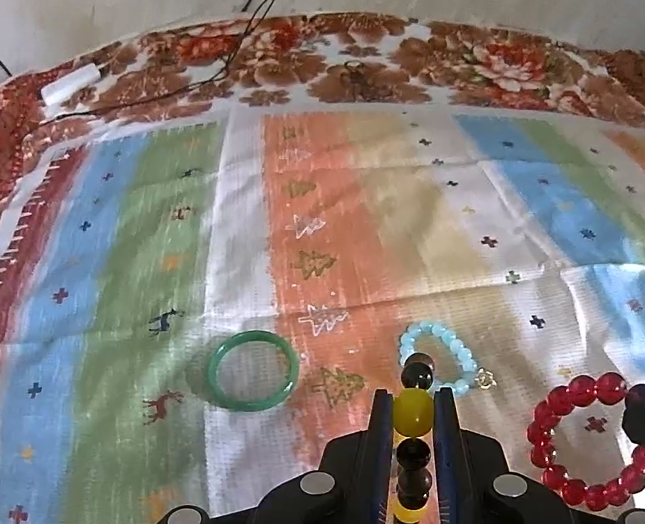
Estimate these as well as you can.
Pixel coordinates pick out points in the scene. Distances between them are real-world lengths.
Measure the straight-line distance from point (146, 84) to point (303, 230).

About 56.9 cm.

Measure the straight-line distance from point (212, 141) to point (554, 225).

About 48.3 cm.

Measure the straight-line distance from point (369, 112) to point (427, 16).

About 46.9 cm.

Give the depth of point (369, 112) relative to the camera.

About 67.9 cm.

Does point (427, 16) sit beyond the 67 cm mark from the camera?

Yes.

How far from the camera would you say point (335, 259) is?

About 42.3 cm.

